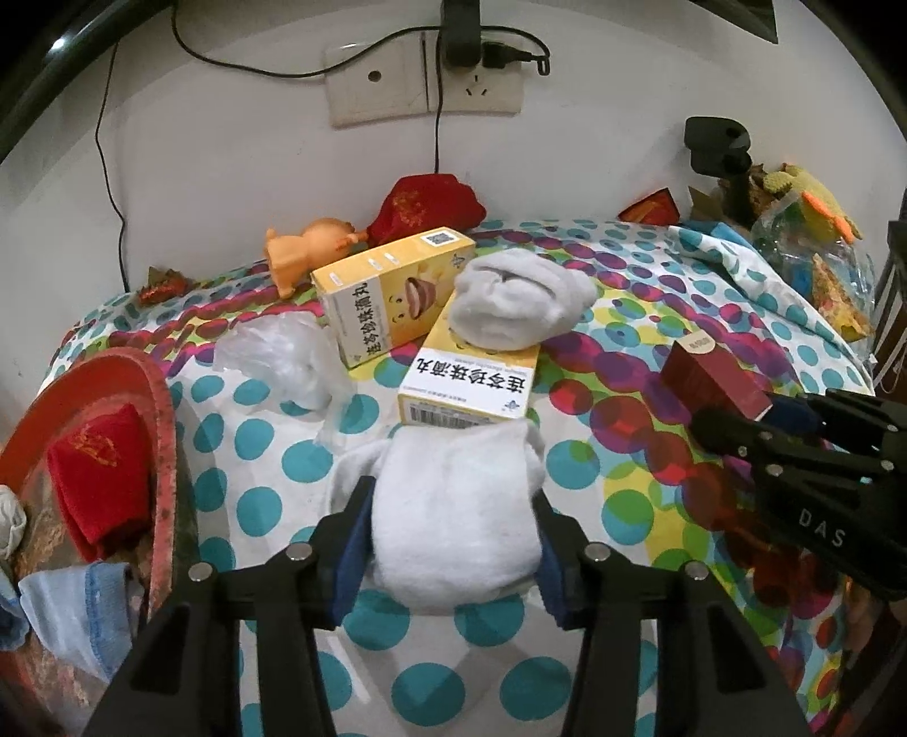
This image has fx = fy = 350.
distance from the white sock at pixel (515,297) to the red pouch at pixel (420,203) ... 6 in
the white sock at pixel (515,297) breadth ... 2 in
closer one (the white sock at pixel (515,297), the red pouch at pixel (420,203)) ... the white sock
